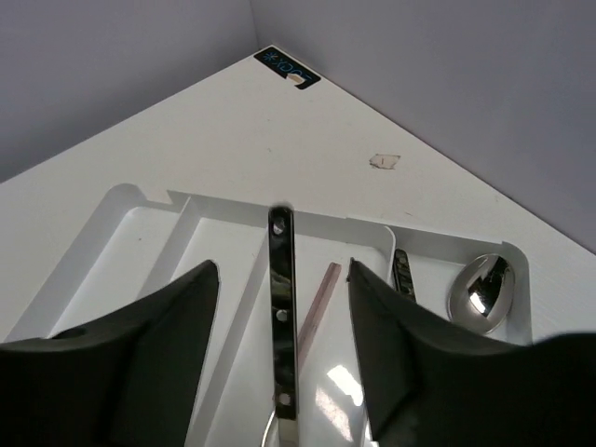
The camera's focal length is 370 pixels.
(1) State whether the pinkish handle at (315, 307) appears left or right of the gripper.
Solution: From what I can see, right.
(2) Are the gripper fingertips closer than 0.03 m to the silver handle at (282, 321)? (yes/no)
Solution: No
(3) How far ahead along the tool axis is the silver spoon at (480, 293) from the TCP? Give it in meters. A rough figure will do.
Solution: Estimated 0.05 m.
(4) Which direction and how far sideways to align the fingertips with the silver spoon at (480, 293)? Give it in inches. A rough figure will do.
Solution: About 5 in to the right.
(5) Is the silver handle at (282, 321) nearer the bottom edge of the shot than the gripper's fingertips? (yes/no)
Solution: Yes.
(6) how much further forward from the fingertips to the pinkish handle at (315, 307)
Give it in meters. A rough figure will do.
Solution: 0.05 m from the fingertips.
